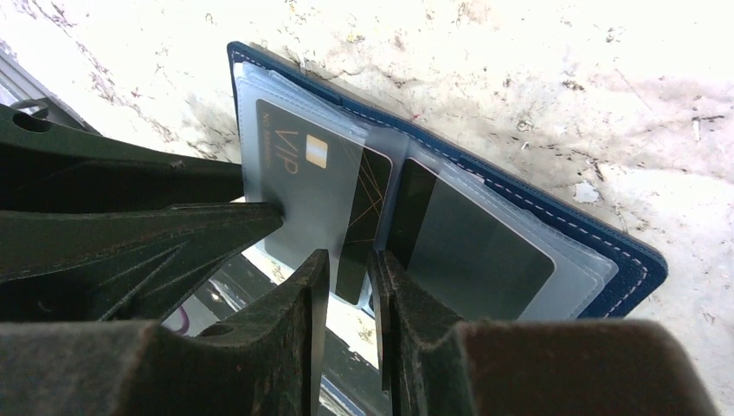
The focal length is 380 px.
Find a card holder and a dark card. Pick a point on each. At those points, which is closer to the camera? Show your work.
Card holder: at (622, 288), depth ≈ 9.6 cm
Dark card: at (473, 262), depth ≈ 11.8 cm
Comparison: 9.6 < 11.8
Closer to the camera: card holder
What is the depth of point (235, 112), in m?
0.16
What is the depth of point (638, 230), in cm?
9.1
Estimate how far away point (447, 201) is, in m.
0.11
